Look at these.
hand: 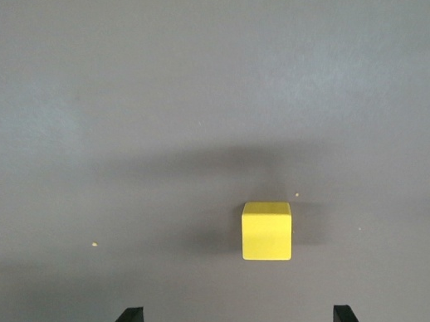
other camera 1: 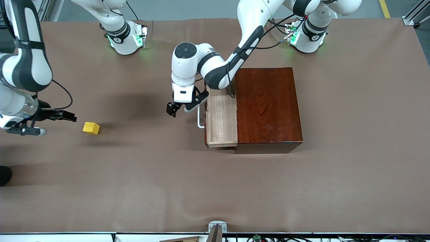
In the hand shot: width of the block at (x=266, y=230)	50 mm
